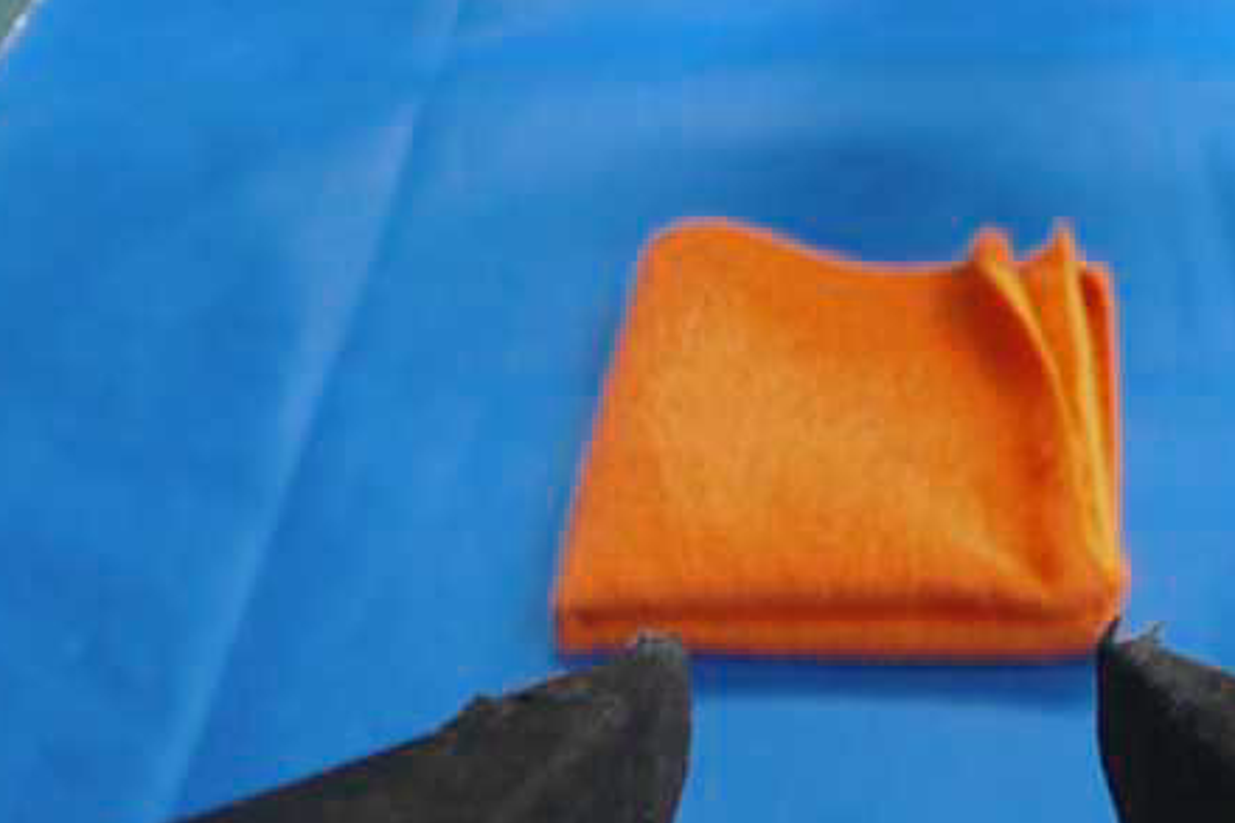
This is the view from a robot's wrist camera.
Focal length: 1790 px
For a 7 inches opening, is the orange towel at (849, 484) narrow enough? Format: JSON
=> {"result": true}
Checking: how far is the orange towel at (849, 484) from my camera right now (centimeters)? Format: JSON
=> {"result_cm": 45.8}
